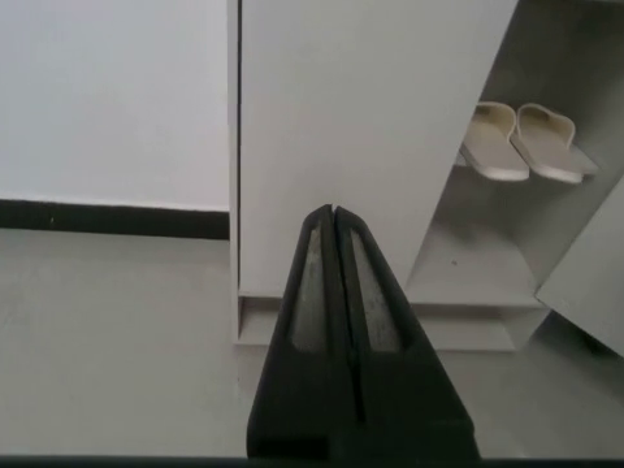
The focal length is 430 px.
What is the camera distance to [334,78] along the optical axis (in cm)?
27.6

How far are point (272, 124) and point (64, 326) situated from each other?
38.1cm

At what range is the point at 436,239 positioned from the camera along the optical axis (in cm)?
53.2

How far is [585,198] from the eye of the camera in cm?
42.7

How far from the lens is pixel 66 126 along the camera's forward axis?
49.5cm

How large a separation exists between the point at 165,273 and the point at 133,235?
0.284ft

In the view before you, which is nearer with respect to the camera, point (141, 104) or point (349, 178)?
point (349, 178)

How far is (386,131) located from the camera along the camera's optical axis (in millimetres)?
308

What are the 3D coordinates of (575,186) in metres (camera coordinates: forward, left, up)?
(0.443, -0.268, 0.048)

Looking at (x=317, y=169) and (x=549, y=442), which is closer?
(x=317, y=169)

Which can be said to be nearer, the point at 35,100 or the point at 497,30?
the point at 497,30

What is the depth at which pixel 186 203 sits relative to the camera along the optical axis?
1.884 ft

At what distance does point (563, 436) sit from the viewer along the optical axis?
0.470 m

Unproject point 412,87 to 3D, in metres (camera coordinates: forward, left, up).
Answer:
(0.287, -0.067, 0.098)

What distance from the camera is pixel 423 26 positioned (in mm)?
262

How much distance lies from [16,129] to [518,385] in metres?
0.667

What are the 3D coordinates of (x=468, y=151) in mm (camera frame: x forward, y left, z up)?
(388, -140, 74)

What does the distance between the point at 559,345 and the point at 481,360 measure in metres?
0.117

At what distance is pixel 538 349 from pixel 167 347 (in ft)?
1.512

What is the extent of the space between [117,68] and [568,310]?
1.787 ft

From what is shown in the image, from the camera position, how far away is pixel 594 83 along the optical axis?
42.9cm
